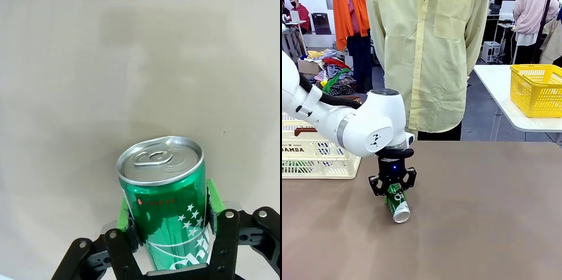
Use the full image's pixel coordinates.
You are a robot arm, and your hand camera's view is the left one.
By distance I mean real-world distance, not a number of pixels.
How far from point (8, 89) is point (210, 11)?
0.486ft

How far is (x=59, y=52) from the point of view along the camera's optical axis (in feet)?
0.400

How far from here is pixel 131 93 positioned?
0.434 ft

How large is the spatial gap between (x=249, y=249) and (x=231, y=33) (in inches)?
8.99

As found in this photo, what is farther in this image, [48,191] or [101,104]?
[48,191]

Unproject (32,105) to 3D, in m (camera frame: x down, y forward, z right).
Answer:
(-0.025, 0.137, -0.078)

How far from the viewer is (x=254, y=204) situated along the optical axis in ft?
0.556

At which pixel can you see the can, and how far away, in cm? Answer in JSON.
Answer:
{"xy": [164, 192], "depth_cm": 10.4}

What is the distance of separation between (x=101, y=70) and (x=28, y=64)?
0.053 m

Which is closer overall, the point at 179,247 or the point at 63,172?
the point at 179,247

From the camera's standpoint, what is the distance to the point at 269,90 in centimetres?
12.6

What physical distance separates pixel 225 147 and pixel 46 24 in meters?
0.151

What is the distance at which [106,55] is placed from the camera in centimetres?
12.3

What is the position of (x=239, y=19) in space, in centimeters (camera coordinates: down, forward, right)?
(-7.7, 10.8, 6.1)

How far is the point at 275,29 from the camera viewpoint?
0.352ft

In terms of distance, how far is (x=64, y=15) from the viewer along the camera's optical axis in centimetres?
11.2

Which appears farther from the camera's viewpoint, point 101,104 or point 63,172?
point 63,172

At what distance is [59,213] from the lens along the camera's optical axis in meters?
0.180
